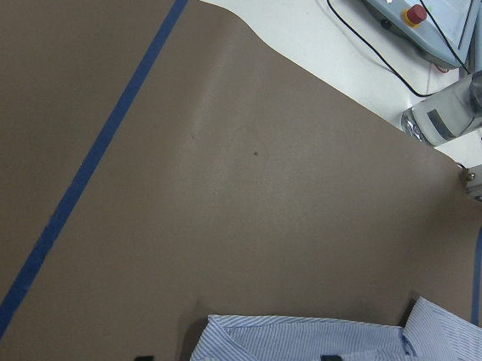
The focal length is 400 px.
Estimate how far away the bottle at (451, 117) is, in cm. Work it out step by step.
Real span: about 6.6 cm
Edge pixels: (437, 92), (461, 135)
Span in pixels = sqrt((461 - 437)^2 + (135 - 92)^2) = 49 px
Distance from the camera = focal length * real span / span in pixels = 400 * 6.6 / 49 = 53.9 cm
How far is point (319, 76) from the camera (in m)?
0.56
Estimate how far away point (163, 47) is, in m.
0.35
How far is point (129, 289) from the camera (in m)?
0.28
